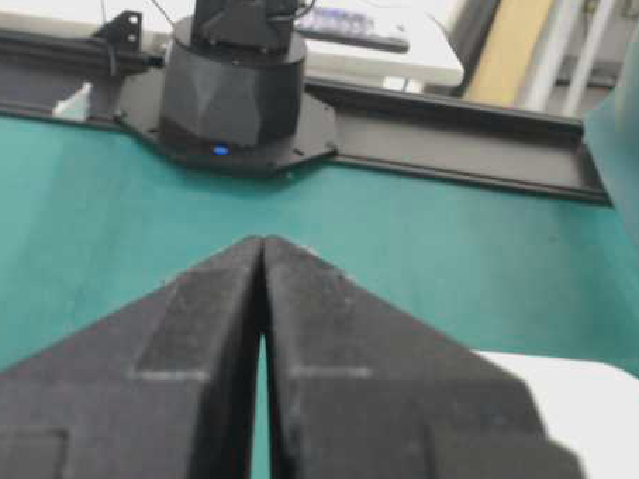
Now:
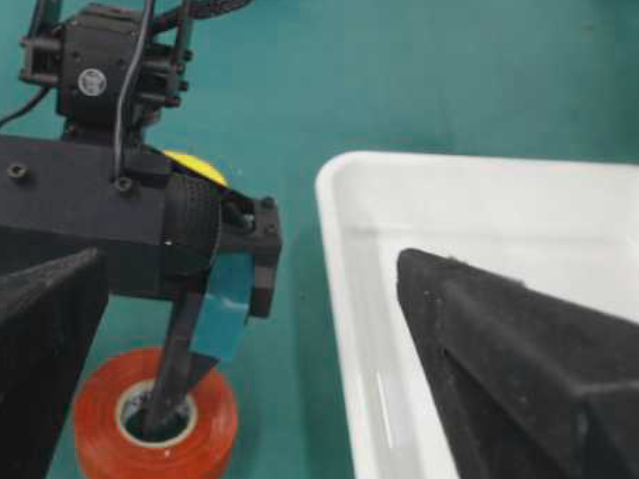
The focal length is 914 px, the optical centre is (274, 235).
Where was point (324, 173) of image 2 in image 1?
hidden
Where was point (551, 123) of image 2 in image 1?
[519, 321]
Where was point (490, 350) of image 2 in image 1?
on the gripper
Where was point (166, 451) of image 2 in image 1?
out of view
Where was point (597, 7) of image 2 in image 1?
[558, 221]
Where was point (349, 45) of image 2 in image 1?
[330, 244]
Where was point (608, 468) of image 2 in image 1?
on the gripper
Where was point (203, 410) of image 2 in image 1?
out of view
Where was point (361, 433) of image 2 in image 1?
out of view
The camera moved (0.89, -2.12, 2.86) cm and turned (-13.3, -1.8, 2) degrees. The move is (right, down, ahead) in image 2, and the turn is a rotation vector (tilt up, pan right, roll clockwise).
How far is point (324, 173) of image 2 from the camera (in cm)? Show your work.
In image 1: hidden, so can't triangulate
Estimated depth ≈ 49.6 cm
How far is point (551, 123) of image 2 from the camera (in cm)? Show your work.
In image 1: (519, 321)
Lens distortion: small
Corrected for the turn = (519, 321) rotated by (13.3, 1.8, -2) degrees = (551, 98)
Parallax in y = 98 - 123 = -25 px
Pixels from centre = 98 - 235 = -137 px
Depth = (focal length * move down - pixels from centre * move ahead) / parallax = (914 * (-2.12) - (-137) * 2.86) / (-25) = (-1937.68 - (-391.82)) / (-25) = -1545.86 / (-25) = 61.8 cm
